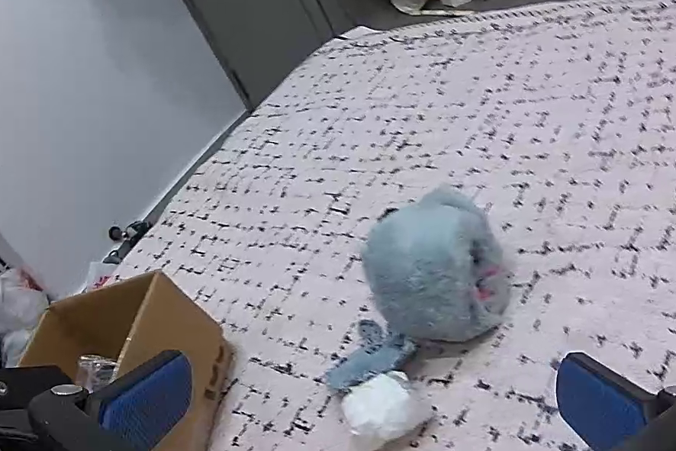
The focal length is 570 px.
* **the fluffy blue plush at (433, 256) real width:** 8.5 centimetres
* **farther from camera (the cardboard box vs the fluffy blue plush at (433, 256)):** the cardboard box
